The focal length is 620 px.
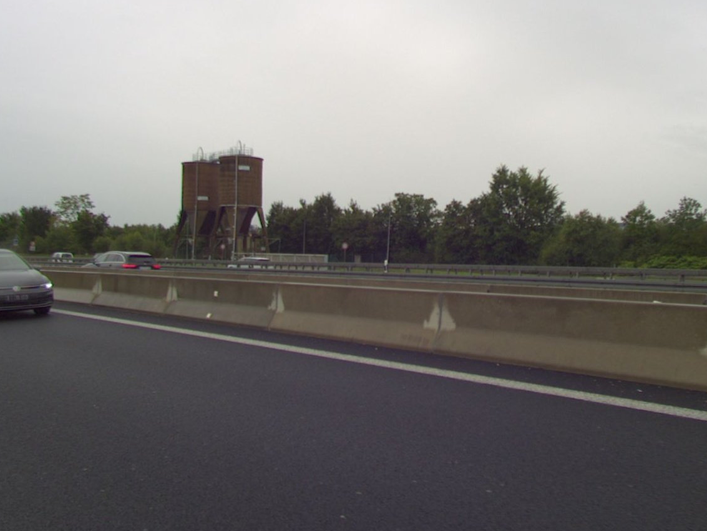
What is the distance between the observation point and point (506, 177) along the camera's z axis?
228 ft

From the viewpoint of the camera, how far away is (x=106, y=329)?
11.6 m

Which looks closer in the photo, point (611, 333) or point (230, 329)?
point (611, 333)

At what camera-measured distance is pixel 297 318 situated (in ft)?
34.2

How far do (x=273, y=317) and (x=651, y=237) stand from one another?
3010 inches

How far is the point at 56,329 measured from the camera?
38.8 ft

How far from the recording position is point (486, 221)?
230 feet

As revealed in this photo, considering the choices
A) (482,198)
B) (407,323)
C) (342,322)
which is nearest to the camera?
(407,323)

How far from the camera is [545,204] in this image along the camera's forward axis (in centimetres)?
6693

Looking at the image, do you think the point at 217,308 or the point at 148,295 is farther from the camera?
the point at 148,295

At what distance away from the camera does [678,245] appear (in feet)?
238

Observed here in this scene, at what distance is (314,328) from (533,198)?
60177mm

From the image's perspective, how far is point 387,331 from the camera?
8998 millimetres

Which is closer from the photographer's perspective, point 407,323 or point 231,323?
point 407,323

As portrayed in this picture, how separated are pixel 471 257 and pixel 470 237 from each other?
8.00ft

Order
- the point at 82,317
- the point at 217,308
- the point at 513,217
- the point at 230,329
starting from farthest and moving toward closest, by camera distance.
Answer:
the point at 513,217
the point at 82,317
the point at 217,308
the point at 230,329

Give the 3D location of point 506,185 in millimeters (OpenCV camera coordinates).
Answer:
(17540, -8867, 70290)

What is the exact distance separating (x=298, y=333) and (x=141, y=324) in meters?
3.97

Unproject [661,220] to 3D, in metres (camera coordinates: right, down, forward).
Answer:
(38.46, -5.52, 76.17)

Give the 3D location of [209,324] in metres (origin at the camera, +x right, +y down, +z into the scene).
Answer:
(-2.71, 1.08, 12.02)

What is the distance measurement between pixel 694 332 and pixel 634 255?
78173 mm

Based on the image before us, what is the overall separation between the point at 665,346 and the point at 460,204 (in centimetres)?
7068

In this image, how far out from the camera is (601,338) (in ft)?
22.6
